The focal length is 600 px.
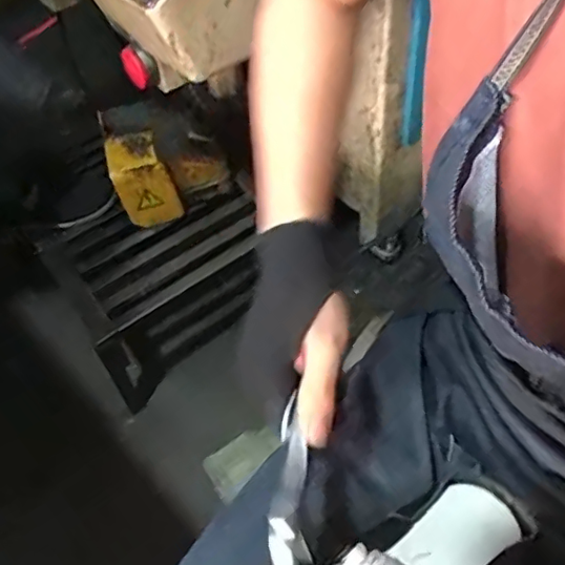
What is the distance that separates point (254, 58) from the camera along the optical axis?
43.1cm

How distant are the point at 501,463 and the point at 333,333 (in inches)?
6.23

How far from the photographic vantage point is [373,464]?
1.401 ft

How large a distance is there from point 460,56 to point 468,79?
1.3 centimetres

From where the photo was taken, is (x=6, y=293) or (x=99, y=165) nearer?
(x=6, y=293)

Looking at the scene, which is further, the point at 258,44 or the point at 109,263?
the point at 109,263

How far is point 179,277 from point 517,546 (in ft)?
2.89

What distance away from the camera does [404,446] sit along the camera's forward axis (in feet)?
1.42

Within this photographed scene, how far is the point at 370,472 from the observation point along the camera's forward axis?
42.3cm

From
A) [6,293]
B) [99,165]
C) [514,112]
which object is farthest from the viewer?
[99,165]

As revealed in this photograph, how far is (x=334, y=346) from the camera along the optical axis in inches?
14.61

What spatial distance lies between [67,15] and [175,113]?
331 mm

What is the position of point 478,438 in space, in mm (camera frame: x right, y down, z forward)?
(140, 111, 430)

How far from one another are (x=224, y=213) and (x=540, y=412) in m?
0.89

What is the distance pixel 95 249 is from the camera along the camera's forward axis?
1.20m

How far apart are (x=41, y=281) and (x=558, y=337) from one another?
1024mm

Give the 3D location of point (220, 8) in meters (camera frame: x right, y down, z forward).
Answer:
(-0.081, -0.354, 0.780)

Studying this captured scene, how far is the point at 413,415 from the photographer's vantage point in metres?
0.45

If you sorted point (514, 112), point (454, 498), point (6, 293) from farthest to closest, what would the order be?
point (6, 293), point (454, 498), point (514, 112)

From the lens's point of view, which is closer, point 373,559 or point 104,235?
point 373,559

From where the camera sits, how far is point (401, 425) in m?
0.45

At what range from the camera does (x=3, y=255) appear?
1101 millimetres

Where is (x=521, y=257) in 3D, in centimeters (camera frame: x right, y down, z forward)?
(12.0, -1.2, 30.3)
